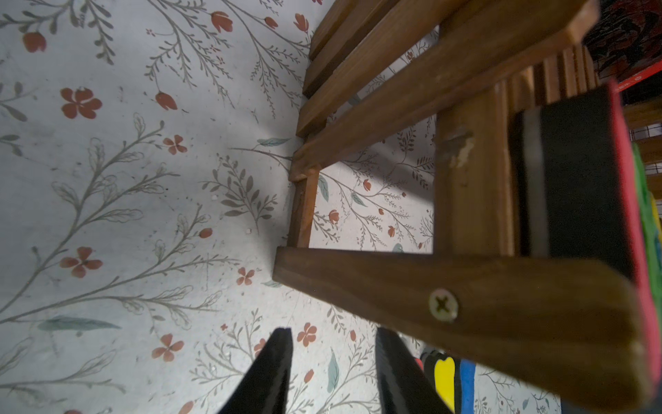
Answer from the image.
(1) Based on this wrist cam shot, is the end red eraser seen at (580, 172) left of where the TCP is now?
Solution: No.
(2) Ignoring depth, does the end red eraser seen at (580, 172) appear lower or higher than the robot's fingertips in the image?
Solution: Higher.
